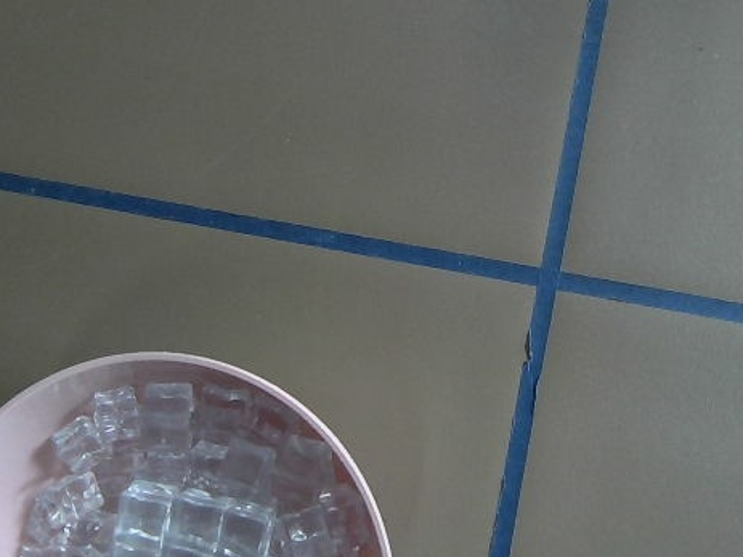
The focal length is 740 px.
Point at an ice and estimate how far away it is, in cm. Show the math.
Position in the image: (81, 447)
Edge pixels: (66, 426), (94, 465)
Size in the image = sqrt((94 - 66)**2 + (465 - 426)**2) = 48 px
Actual size ~ 2.3 cm
Distance from the camera = focal length * actual size / size in the image = 740 * 2.3 / 48 = 35.5 cm
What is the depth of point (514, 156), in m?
0.398
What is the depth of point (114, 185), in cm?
41.2
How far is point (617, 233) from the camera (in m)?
0.392
